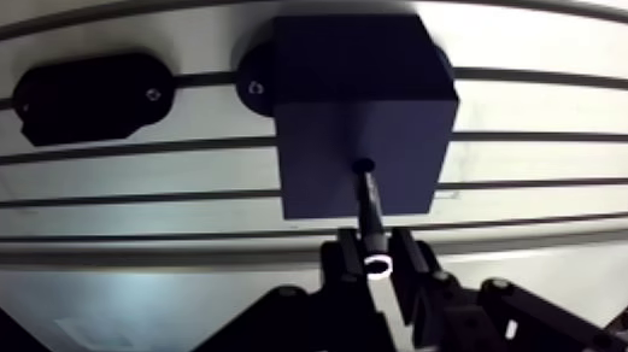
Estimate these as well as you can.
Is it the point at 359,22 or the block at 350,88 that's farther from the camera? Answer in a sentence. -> The farther one is the point at 359,22.
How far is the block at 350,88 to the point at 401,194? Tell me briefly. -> Around 6.4cm, point to point.
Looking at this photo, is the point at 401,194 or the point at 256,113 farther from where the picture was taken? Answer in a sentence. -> I'd go with the point at 256,113.
